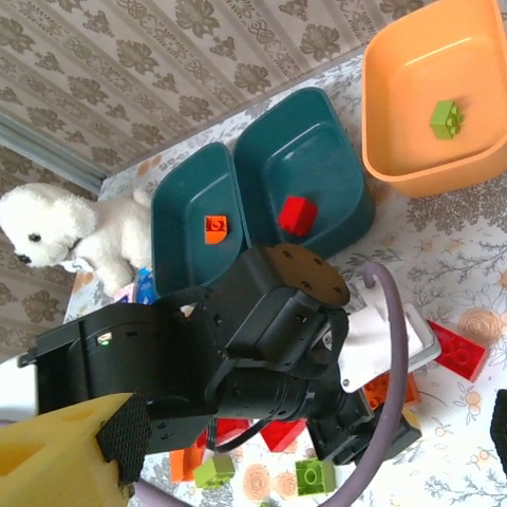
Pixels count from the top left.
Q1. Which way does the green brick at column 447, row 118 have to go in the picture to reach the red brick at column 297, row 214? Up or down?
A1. Down

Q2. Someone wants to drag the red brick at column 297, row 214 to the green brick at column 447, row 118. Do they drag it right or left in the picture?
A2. Right

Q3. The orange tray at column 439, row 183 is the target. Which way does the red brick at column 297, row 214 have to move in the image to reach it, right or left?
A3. Right

